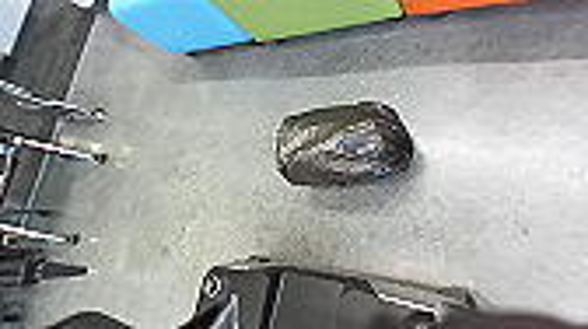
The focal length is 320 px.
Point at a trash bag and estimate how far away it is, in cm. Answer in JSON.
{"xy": [348, 152], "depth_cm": 79.1}
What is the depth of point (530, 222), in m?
0.74
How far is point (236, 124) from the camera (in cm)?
137.6
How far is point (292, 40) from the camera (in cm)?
132.3
